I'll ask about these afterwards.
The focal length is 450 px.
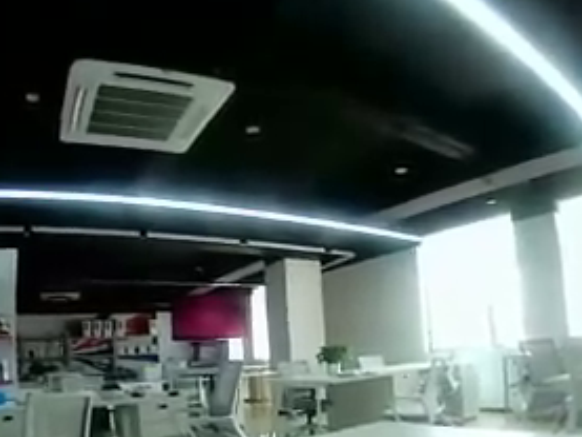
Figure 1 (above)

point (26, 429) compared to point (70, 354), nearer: point (26, 429)
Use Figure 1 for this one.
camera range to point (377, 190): 15 ft
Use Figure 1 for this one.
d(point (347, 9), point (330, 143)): 5 ft
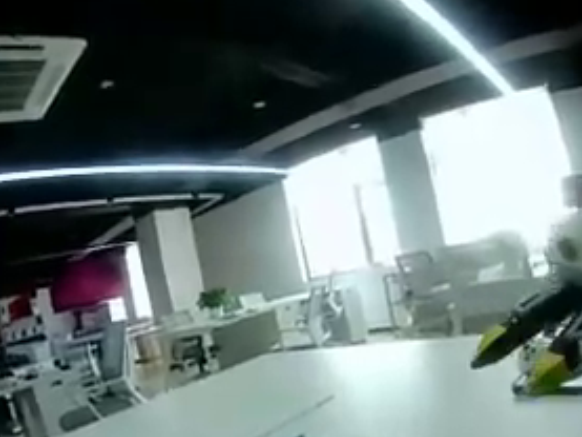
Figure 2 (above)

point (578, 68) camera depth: 12 ft
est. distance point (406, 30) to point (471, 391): 10 ft
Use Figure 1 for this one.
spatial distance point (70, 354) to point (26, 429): 13 ft
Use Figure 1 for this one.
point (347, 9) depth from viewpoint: 7 ft
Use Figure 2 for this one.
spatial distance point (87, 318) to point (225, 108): 7 ft
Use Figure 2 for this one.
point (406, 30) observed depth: 11 ft
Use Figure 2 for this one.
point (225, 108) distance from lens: 13 ft
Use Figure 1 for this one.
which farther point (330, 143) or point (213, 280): point (213, 280)
